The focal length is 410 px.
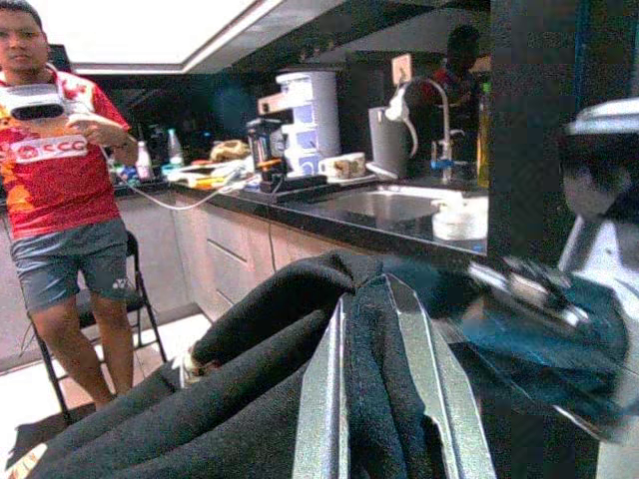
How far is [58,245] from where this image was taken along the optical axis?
1.260 m

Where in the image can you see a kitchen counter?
(329, 214)

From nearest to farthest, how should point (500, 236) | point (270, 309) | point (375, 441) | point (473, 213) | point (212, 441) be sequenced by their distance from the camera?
point (375, 441) → point (212, 441) → point (270, 309) → point (500, 236) → point (473, 213)

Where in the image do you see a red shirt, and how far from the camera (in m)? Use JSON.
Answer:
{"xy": [55, 170], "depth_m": 1.266}

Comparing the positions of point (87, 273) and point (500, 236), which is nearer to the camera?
point (500, 236)

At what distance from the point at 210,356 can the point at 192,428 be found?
30 mm

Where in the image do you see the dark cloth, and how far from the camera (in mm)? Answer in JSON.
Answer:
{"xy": [251, 400], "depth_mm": 107}

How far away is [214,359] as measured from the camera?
0.132m

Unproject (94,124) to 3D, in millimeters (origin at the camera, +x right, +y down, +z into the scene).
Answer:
(-649, -321, 1153)

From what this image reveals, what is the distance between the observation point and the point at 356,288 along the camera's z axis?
10.4 centimetres

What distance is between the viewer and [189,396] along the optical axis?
11.2cm

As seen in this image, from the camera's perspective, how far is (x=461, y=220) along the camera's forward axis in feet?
2.009

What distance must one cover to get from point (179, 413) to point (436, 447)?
0.243 feet

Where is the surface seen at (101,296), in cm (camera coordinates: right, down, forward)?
(-73.9, 20.3, 135.3)

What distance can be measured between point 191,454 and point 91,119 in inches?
50.10

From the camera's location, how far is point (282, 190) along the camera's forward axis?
3.825 feet

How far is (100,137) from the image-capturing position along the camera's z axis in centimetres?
119.3

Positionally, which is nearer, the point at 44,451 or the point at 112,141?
the point at 44,451

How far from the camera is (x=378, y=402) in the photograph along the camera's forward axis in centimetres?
7.1

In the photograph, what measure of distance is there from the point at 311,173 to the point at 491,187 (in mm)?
1188
